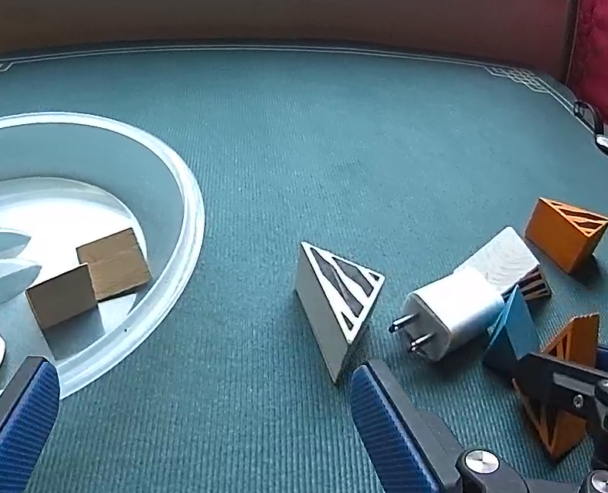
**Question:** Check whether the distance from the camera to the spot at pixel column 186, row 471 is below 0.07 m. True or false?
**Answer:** false

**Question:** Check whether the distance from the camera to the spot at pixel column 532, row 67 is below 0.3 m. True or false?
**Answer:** false

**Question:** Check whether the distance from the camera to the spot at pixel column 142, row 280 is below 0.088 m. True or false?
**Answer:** false

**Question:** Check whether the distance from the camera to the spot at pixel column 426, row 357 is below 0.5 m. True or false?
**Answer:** true

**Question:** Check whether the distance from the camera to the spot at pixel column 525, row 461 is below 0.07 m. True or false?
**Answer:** false

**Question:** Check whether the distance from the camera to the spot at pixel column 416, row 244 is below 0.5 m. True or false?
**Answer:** true

